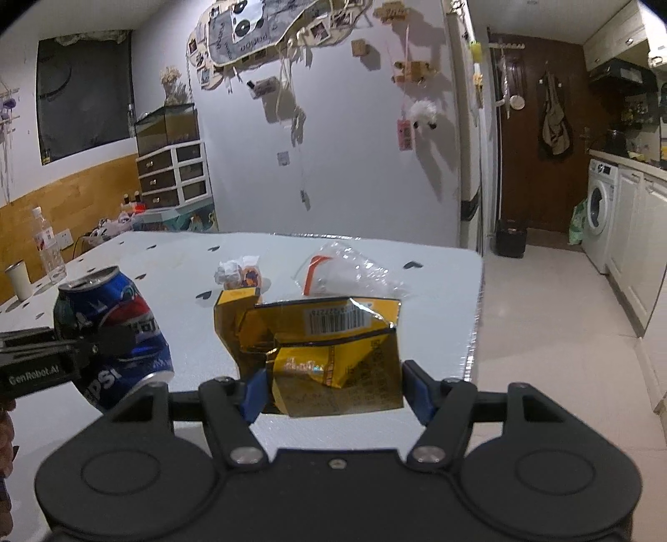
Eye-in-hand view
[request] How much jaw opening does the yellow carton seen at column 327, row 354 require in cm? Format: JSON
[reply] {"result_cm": 4.9}
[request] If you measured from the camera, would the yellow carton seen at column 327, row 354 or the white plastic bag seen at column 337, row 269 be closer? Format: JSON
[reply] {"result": "yellow carton"}
